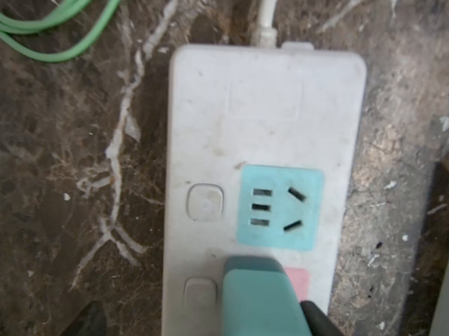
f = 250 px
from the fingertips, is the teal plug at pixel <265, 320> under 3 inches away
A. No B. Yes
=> B
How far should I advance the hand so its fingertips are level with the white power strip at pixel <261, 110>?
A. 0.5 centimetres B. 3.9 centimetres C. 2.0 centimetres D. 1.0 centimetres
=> B
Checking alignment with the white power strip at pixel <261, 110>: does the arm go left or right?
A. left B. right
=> B
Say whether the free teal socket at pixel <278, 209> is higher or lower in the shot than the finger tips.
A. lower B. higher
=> B
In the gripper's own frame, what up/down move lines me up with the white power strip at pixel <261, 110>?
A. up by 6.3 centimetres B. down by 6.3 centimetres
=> A
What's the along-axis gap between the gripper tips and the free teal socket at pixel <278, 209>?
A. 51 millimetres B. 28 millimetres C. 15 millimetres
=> B
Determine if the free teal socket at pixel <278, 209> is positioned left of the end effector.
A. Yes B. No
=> B
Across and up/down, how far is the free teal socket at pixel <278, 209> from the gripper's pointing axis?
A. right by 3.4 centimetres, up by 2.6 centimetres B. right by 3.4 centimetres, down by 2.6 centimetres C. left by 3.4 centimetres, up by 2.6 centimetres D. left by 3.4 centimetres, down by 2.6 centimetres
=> A
